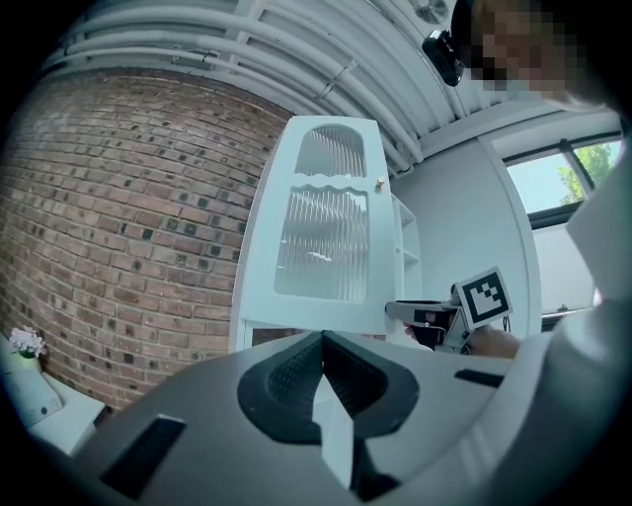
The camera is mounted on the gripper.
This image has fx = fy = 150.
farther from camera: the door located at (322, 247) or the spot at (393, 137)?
the spot at (393, 137)
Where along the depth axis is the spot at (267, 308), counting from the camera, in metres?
0.284 metres
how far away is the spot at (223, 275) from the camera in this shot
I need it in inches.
20.1 inches
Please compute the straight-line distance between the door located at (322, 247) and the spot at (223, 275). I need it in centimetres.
43.3 centimetres
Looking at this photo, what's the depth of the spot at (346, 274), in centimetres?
28.2 centimetres
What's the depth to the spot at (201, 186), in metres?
0.492 metres
